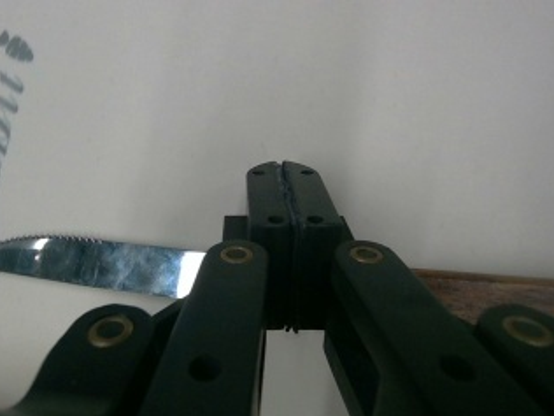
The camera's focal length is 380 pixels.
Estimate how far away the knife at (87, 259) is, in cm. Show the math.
Physical span ≈ 1.5 cm
Endpoints: (84, 285), (90, 240)
Span in the image = √((90 − 84)² + (285 − 240)²) = 45 px
Depth = focal length × physical span / span in the image = 380 × 1.5 / 45 = 12.7 cm
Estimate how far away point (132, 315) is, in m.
0.063
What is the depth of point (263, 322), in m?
0.064
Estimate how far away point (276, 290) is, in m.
0.085
